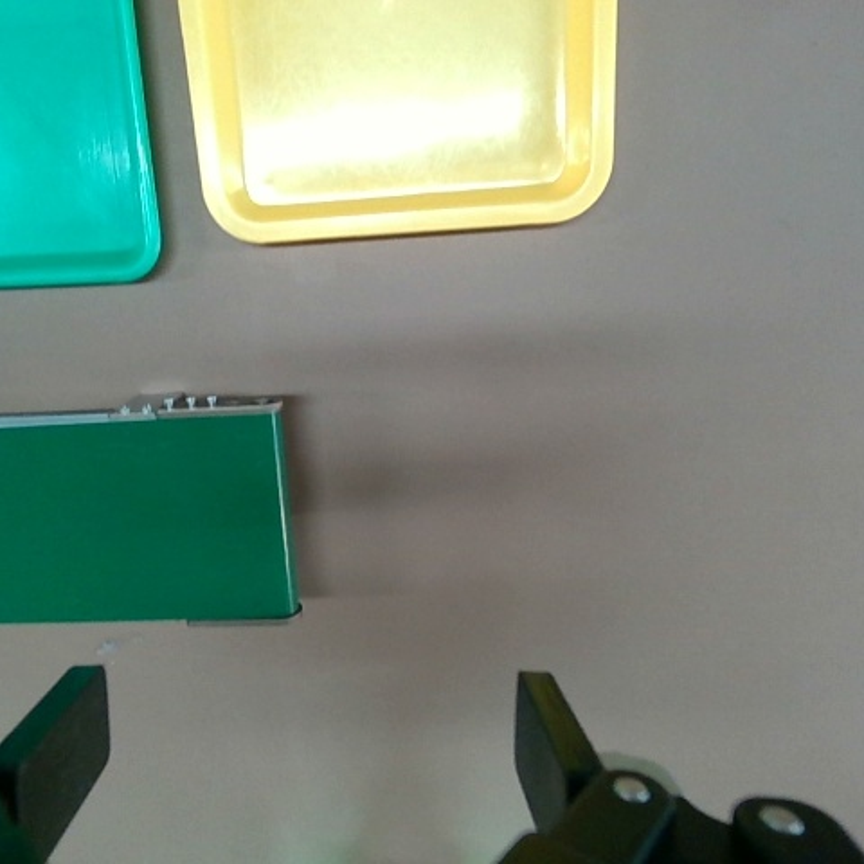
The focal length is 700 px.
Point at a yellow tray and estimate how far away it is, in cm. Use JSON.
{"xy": [357, 117], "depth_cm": 46.3}
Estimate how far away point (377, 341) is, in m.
0.506
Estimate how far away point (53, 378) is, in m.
0.527
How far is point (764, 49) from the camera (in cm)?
44.1
